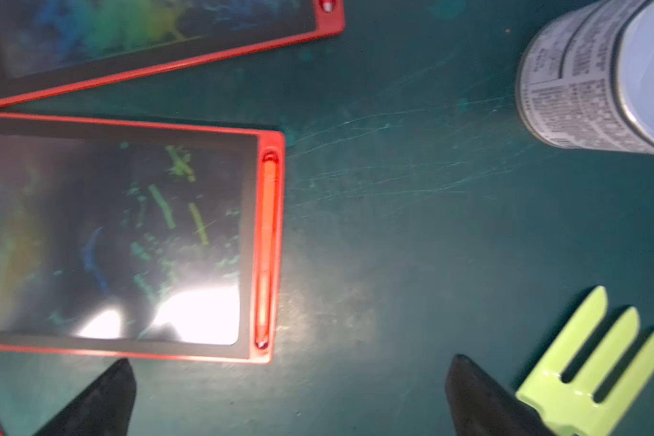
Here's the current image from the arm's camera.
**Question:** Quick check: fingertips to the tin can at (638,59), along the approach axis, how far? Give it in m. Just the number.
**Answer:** 0.08

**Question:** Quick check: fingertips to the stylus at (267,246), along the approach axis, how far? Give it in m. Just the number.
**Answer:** 0.11

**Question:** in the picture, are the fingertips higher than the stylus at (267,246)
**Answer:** no

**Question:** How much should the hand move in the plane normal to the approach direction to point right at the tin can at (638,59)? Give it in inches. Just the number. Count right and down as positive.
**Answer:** +6, -3

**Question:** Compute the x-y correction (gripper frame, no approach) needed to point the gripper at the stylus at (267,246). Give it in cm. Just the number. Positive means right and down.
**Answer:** -1, +3

